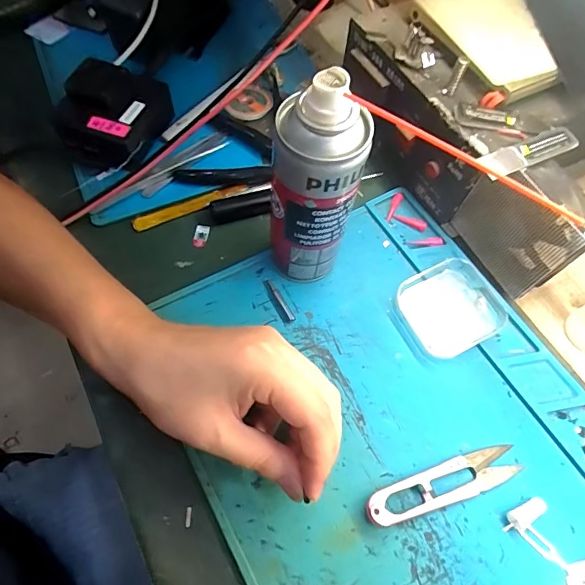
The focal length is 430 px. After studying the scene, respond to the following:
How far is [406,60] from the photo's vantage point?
30.8cm

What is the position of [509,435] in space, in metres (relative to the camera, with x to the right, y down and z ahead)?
(0.141, 0.093, 0.281)

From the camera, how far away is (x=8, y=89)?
0.391 metres

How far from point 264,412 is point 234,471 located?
0.130 ft

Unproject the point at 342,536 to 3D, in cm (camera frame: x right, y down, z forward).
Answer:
(2.9, 14.2, 25.1)

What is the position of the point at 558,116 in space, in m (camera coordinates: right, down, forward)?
(0.182, -0.121, 0.296)

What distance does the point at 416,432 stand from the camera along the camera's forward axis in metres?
0.279

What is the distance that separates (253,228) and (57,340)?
0.862 m

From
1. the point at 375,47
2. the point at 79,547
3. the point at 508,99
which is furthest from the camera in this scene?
the point at 79,547

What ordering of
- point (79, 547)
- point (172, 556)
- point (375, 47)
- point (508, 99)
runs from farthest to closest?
point (79, 547) > point (375, 47) > point (508, 99) > point (172, 556)

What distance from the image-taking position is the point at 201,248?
339 millimetres

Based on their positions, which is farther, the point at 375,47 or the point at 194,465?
the point at 375,47

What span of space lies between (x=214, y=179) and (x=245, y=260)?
0.261 feet

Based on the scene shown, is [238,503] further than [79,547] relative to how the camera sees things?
No

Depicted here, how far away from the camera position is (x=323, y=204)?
9.39 inches

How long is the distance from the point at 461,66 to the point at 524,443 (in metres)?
0.249

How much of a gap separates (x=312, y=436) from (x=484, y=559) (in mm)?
133

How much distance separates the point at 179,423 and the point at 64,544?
0.959 feet

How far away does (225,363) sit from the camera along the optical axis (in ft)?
0.706

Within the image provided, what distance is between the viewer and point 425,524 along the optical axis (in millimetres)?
255

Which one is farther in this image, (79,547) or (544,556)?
(79,547)

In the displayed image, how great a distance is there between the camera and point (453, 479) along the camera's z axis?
26.4 cm

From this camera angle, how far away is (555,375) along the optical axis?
297mm
